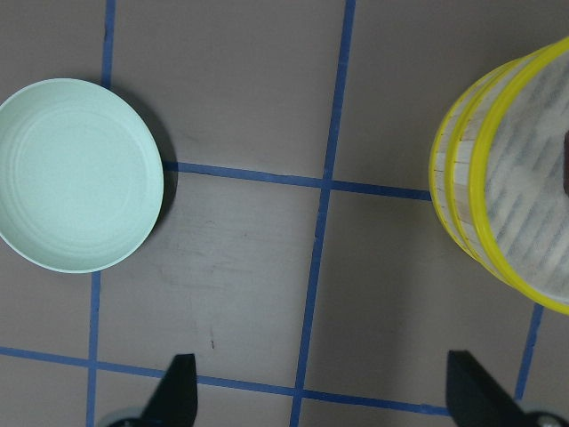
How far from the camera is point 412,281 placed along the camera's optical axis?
441 millimetres

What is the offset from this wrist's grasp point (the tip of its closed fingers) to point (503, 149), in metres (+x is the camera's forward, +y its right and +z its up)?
(0.173, 0.163, 0.110)

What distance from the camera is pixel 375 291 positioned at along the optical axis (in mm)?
445

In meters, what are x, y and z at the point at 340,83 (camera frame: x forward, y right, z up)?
(0.417, 0.053, 0.131)

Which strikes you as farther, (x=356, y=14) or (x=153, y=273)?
(x=153, y=273)

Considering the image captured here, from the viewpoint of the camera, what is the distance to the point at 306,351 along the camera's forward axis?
46.0 cm

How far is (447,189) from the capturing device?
364 millimetres

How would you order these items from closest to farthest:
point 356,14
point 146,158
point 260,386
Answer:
point 356,14 < point 146,158 < point 260,386

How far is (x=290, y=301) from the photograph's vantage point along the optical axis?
17.83 inches

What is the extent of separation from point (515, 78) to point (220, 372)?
1.341 ft

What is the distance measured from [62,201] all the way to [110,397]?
0.24 meters

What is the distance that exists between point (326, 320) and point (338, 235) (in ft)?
0.32

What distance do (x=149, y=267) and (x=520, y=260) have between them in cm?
36.7

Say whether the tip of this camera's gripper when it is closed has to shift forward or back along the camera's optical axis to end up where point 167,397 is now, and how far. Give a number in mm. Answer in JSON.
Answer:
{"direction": "back", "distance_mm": 43}

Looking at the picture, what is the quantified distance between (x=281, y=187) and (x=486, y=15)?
262mm

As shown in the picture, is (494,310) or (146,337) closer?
(494,310)

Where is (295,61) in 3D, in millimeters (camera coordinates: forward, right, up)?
(417, 7, 153)

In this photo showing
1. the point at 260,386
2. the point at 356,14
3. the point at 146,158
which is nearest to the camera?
the point at 356,14

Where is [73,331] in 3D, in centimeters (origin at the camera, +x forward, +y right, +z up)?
(47.5, -24.9, -13.7)

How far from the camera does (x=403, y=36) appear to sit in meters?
0.41

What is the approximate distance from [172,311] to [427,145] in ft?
1.08

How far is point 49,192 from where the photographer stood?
0.45 meters

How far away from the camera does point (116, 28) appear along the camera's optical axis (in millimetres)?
424

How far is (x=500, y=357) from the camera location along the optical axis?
44.6 centimetres

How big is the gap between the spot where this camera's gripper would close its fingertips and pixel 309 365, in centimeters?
32.2

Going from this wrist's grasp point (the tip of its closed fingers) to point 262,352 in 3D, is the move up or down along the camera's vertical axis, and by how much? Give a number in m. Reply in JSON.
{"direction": "down", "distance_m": 0.099}
